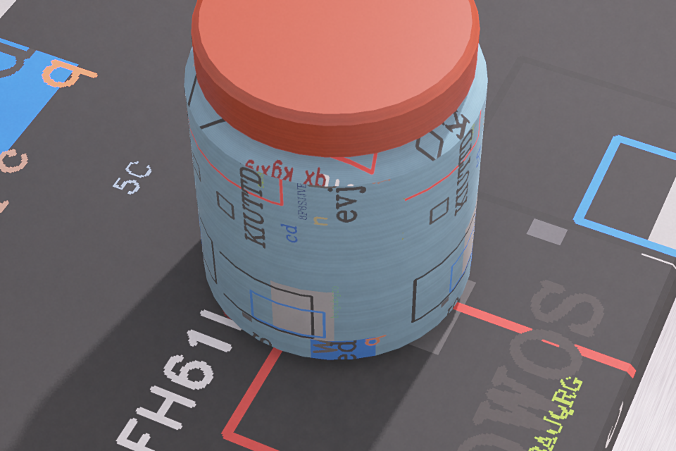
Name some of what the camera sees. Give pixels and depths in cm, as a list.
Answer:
- jar [336, 165]: 39.0 cm

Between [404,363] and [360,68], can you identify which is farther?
[404,363]

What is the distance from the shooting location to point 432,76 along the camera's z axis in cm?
38.7

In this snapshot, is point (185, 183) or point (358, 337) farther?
point (185, 183)

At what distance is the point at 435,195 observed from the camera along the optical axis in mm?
407

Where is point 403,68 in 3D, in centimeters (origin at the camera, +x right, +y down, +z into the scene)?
(1.6, -3.8, 38.9)

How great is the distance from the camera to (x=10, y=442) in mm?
435

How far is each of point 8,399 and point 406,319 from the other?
0.11 meters

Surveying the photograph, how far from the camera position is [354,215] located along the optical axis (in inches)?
15.71

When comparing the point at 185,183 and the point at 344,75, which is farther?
the point at 185,183

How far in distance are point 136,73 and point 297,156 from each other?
0.15 metres

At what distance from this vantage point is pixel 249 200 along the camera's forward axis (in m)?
0.40

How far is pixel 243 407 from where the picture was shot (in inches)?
17.42

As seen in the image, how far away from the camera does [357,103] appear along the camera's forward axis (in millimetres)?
381

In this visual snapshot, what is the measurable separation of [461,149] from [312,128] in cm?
4.5

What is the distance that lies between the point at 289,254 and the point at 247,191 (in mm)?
22

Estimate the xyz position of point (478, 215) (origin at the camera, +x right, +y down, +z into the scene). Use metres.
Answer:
(0.043, -0.003, 0.488)

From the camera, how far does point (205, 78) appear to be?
1.291 feet
